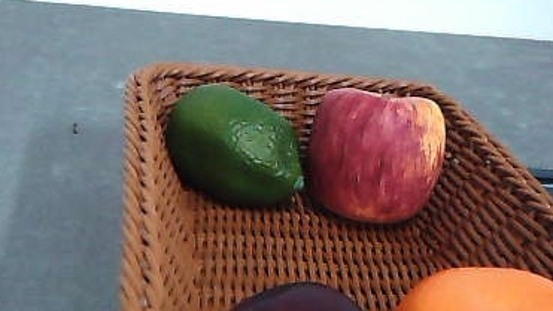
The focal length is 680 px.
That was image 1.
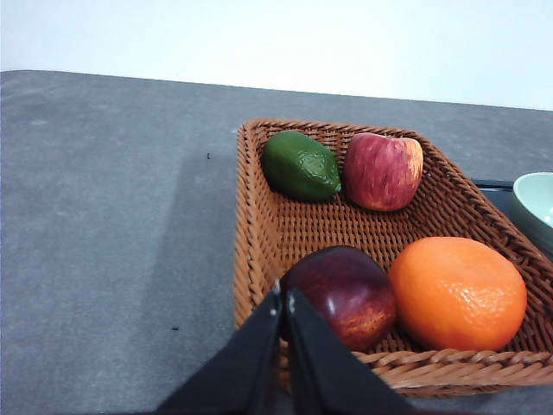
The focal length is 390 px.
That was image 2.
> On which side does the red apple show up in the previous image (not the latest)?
Right
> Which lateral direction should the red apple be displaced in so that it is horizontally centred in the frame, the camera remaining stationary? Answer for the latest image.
Left
